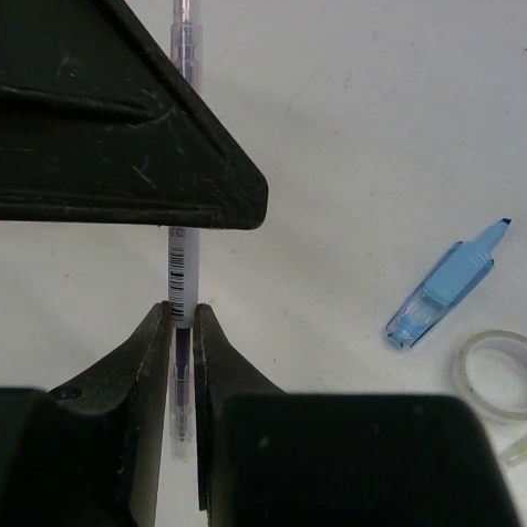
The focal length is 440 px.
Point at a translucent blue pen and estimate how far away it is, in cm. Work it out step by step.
Pixel: (463, 267)
Opposite edges: (389, 341), (511, 219)
Apparent size = √((511 − 389)² + (341 − 219)²) = 173 px
True size ≈ 11.9 cm
Depth = focal length × true size / apparent size = 440 × 11.9 / 173 = 30.3 cm
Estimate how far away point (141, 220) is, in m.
0.100
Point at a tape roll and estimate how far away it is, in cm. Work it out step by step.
Pixel: (513, 344)
Opposite edges: (503, 331), (503, 422)
Apparent size = 422 − 331 = 91 px
True size ≈ 5.0 cm
Depth = focal length × true size / apparent size = 440 × 5.0 / 91 = 24.2 cm
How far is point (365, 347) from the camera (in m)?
0.287
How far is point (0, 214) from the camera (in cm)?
8.6
